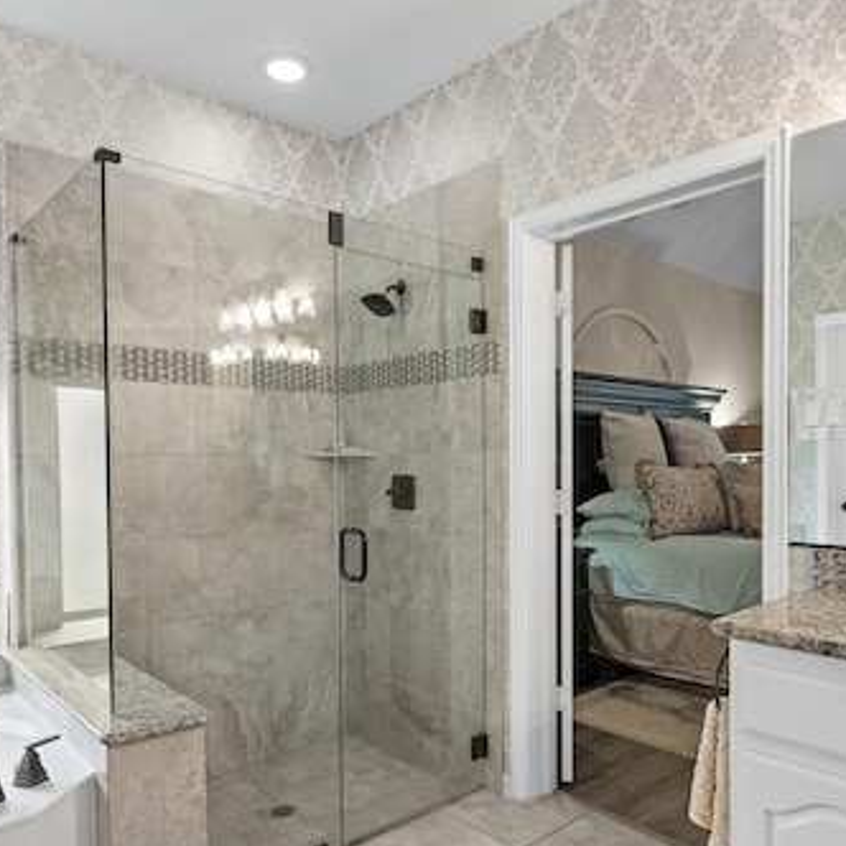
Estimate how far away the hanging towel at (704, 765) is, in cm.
183.8
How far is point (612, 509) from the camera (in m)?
3.921
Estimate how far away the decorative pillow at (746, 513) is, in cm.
397.3
